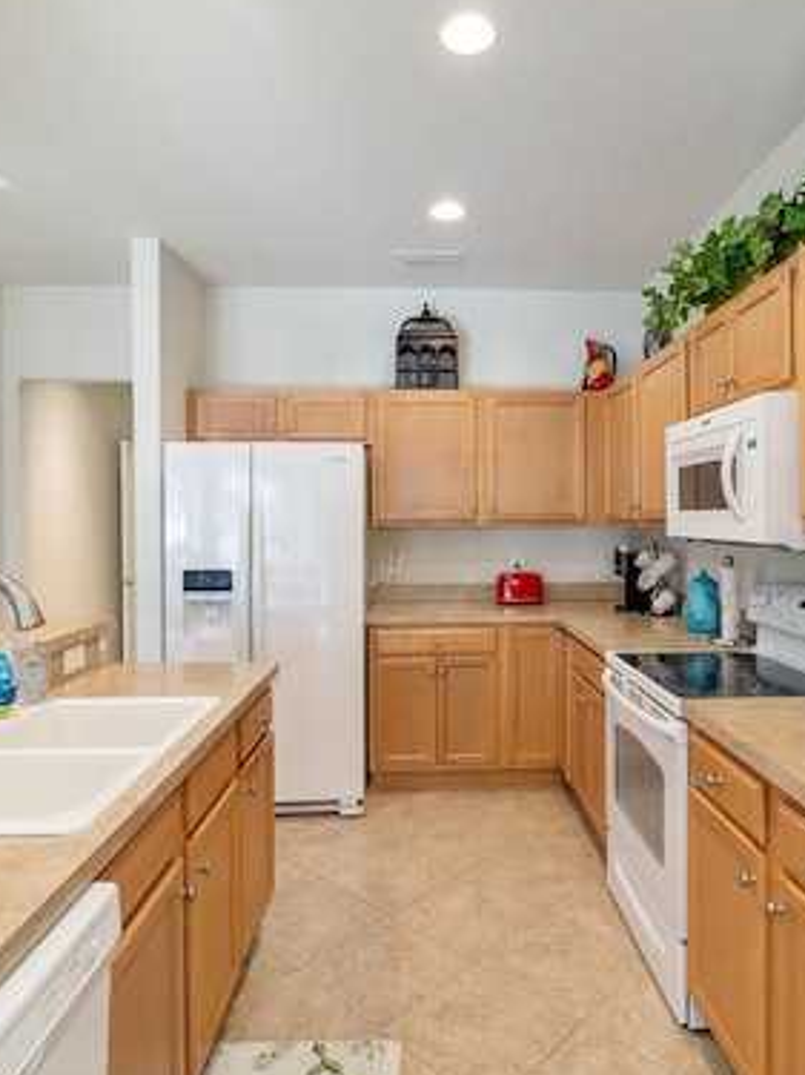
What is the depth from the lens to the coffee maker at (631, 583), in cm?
360.0
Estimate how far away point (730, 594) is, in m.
2.58
